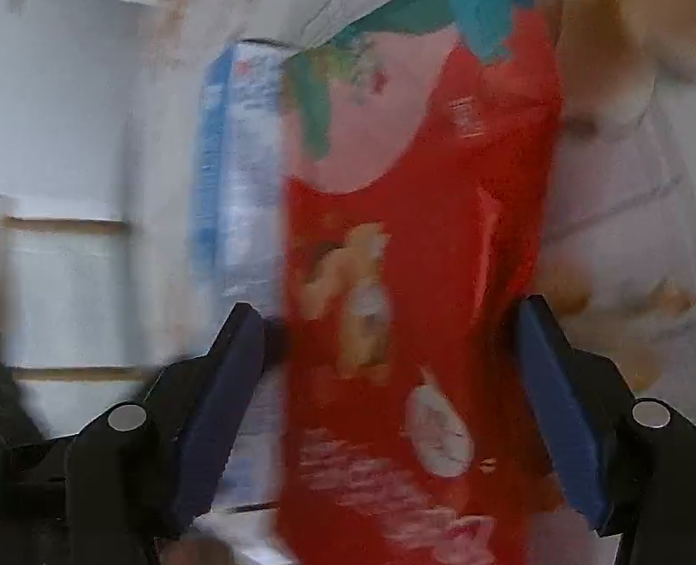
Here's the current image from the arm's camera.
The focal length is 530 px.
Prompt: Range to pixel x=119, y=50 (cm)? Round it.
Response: 146

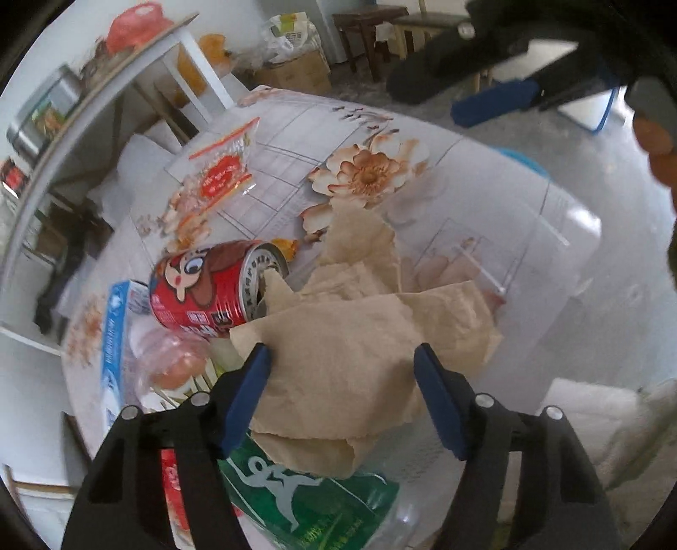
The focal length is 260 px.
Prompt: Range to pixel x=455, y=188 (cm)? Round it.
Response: 18

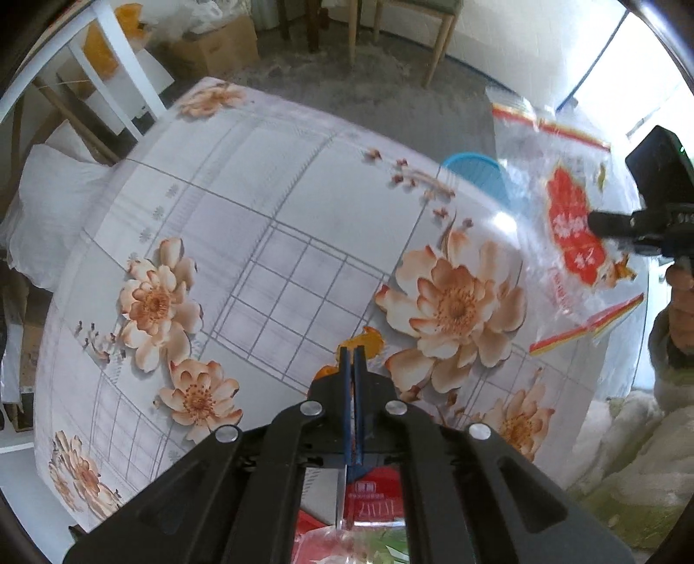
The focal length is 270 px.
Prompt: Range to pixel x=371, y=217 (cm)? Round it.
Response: 20

